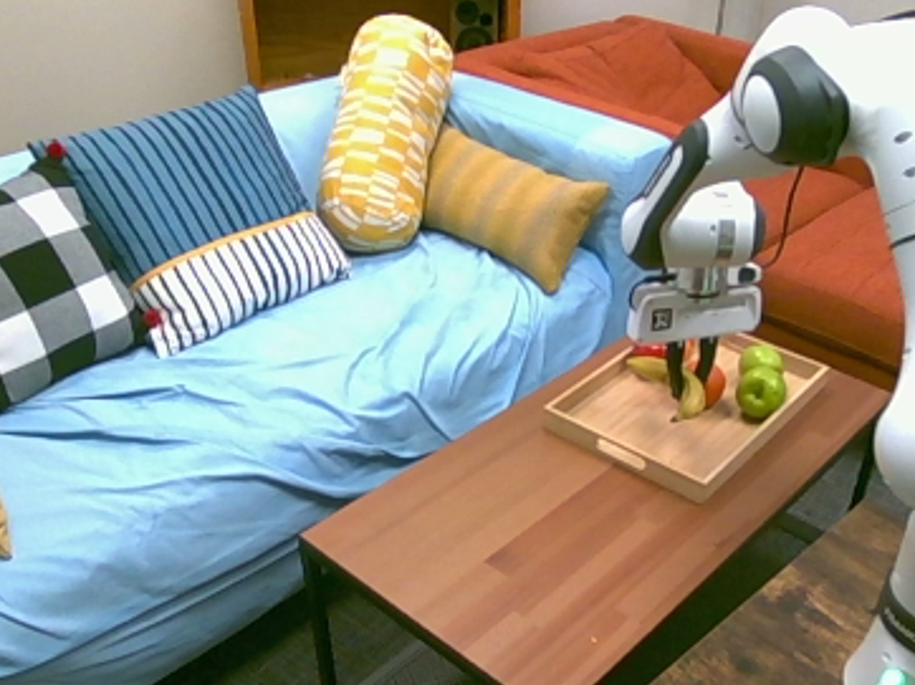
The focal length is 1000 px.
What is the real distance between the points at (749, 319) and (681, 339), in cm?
10.7
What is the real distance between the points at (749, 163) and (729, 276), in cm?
31.8
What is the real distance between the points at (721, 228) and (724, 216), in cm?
1.6
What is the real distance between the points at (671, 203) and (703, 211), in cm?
9.7
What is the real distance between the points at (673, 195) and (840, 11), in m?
0.270
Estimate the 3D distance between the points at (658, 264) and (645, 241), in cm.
3.8
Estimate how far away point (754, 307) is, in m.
1.437
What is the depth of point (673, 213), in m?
1.179
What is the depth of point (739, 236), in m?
1.247
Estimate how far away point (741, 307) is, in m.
1.432
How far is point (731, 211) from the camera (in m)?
1.246
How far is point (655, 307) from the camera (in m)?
1.382
